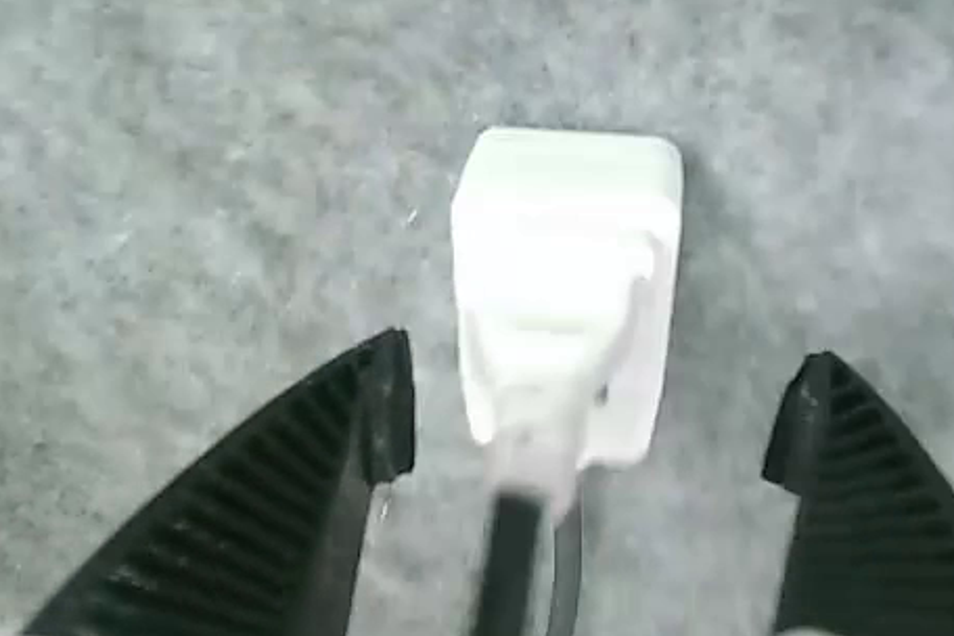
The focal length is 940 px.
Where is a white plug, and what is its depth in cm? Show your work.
Position in the image: (563, 218)
Edge pixels: (458, 315), (669, 328)
Size in the image = sqrt((669 - 458)^2 + (328 - 315)^2) = 211 px
Real size ≈ 3.0 cm
Distance = focal length * real size / size in the image = 940 * 3.0 / 211 = 13.4 cm
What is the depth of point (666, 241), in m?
0.12
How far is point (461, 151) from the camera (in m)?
0.14
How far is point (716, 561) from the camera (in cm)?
18.0
